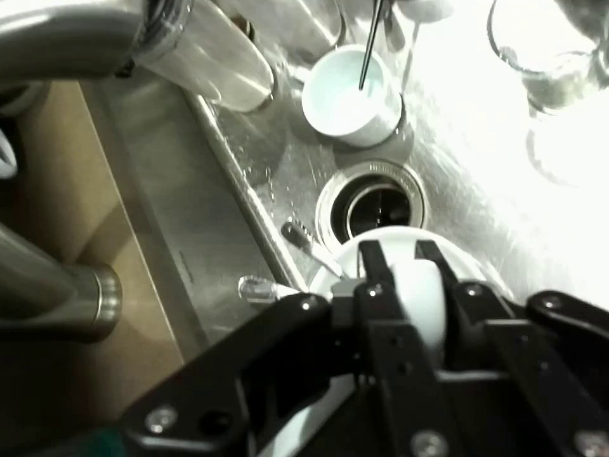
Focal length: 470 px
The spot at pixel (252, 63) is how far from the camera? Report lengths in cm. Approx. 52.9 cm.
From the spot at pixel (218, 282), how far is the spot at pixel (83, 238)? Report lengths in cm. Approx. 12.1 cm.
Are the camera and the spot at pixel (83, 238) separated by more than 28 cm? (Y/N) Y.
